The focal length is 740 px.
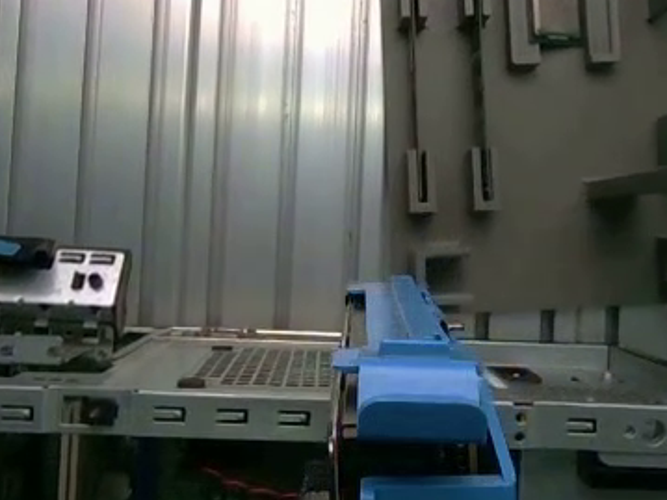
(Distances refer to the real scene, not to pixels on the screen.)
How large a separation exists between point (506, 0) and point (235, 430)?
29.6 cm

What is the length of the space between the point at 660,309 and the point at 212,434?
299 millimetres

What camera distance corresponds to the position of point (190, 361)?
1.074ft

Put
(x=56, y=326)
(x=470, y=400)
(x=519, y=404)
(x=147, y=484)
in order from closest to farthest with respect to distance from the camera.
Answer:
(x=470, y=400)
(x=519, y=404)
(x=56, y=326)
(x=147, y=484)

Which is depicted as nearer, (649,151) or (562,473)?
(562,473)

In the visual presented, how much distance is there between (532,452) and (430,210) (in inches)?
6.41

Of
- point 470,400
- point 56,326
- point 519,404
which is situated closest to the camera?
point 470,400

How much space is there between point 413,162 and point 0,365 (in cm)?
22.7

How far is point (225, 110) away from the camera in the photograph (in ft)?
1.43

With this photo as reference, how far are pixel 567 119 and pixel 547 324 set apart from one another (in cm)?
12.3

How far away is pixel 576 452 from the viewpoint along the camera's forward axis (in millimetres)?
280

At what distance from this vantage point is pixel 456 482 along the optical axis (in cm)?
10.4

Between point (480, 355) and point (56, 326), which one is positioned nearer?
point (56, 326)

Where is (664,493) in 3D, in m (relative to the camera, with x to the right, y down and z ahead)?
(0.127, 0.093, 0.281)

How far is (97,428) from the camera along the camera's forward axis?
0.871 ft

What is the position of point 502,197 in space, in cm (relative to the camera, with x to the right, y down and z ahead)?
(10.0, -3.1, 43.0)

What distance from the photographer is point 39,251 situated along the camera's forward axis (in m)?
0.31

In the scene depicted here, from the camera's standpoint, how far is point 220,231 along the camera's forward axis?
438 millimetres

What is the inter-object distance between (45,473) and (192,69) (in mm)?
243

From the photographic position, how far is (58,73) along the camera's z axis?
435 mm

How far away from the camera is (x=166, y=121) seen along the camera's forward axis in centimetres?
43.7

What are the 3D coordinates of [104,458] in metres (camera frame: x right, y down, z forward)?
(-0.126, 0.115, 0.418)

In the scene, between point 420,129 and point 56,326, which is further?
point 420,129
